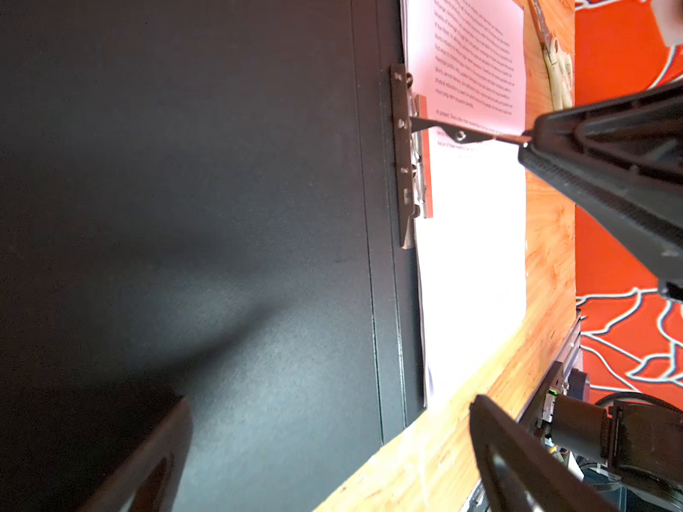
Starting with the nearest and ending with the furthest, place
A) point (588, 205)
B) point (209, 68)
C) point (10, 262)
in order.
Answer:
point (10, 262), point (209, 68), point (588, 205)

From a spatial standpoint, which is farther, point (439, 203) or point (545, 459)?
point (439, 203)

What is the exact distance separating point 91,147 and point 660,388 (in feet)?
2.98

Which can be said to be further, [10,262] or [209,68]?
[209,68]

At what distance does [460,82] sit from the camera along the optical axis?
22.5 centimetres

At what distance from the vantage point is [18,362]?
66 millimetres

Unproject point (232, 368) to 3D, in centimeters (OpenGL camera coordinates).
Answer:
(-4.1, -3.9, -10.5)

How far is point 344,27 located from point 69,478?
0.19 meters

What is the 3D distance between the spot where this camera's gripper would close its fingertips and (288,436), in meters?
0.04

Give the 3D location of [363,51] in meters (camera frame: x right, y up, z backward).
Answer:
(0.011, 0.100, -0.148)

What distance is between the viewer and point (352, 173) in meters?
0.14

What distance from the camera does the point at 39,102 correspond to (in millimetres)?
66

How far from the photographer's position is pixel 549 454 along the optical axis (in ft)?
0.25

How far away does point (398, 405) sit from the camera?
0.18 metres

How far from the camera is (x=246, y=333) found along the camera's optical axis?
0.11 meters

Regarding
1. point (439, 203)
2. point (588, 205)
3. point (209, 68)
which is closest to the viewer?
point (209, 68)

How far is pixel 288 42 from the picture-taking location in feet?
0.38

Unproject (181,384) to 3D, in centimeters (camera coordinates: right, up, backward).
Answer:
(-5.3, -4.0, -9.3)

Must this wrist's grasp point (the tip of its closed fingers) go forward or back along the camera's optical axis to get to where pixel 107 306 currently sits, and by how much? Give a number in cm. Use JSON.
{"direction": "back", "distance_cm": 1.7}

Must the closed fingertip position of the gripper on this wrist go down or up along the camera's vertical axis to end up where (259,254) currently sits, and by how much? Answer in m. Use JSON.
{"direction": "up", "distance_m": 0.049}

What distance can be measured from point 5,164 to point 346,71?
0.13m

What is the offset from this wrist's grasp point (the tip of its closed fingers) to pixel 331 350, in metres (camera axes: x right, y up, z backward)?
(0.001, 0.006, -0.044)

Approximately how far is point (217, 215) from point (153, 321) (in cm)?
3.8

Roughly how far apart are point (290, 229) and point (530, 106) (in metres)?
0.38

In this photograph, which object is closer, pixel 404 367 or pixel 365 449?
pixel 365 449

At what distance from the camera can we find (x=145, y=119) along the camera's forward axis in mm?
82

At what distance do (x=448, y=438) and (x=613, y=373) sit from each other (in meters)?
0.65
